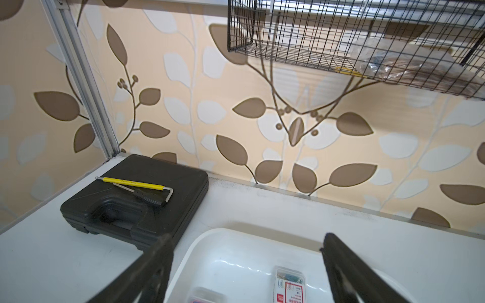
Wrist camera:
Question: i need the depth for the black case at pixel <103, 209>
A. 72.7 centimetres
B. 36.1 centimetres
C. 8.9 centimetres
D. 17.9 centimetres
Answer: B

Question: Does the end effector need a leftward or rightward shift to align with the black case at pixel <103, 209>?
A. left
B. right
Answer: A

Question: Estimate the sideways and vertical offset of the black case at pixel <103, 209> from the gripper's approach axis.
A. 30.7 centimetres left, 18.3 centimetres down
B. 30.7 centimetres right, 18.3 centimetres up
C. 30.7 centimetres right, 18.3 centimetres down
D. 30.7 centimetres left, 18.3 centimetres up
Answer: A

